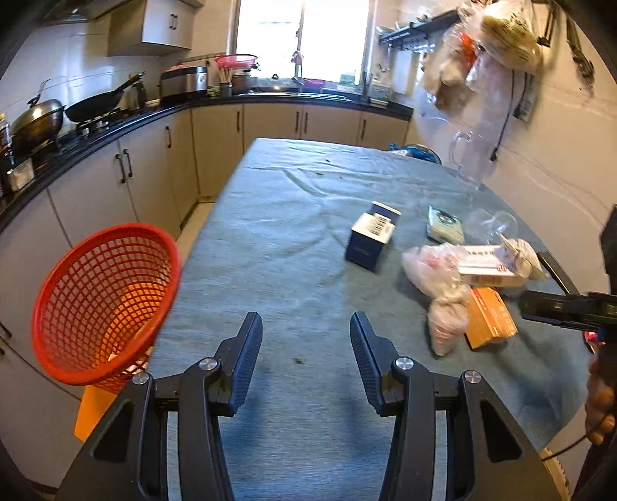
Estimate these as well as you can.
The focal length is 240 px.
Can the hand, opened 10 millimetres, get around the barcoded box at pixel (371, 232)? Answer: No
